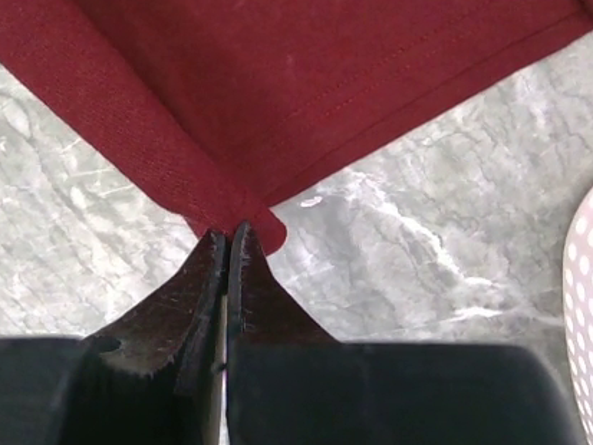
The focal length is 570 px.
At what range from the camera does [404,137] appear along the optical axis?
0.227 m

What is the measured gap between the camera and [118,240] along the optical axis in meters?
0.234

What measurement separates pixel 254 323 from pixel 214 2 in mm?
148

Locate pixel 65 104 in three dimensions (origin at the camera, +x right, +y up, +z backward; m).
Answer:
(-0.081, 0.041, -0.190)

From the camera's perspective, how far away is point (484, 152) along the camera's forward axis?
23.3cm

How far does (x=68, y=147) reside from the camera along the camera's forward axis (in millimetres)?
217

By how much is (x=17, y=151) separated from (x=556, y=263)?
0.232 metres

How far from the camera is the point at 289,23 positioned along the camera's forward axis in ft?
0.666

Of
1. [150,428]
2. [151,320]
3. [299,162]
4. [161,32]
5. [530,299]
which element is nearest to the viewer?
[150,428]

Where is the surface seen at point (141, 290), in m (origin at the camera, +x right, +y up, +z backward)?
(-0.068, -0.029, -0.245)

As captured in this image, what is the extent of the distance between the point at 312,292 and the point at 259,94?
9.1 centimetres

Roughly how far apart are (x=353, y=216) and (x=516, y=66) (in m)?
0.085

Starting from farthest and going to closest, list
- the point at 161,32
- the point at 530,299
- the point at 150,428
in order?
the point at 530,299 > the point at 161,32 > the point at 150,428

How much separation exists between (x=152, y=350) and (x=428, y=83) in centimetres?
17.5

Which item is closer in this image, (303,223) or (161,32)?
(161,32)

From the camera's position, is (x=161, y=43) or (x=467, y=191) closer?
(x=161, y=43)

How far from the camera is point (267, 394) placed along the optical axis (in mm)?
33

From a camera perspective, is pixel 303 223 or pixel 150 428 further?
pixel 303 223

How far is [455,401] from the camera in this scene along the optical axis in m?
0.034

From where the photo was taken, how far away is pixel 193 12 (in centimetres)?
19.8

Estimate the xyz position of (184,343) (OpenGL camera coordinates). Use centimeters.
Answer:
(-1.5, -1.6, -7.7)

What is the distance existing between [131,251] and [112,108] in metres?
0.073

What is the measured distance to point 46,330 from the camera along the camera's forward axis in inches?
9.79
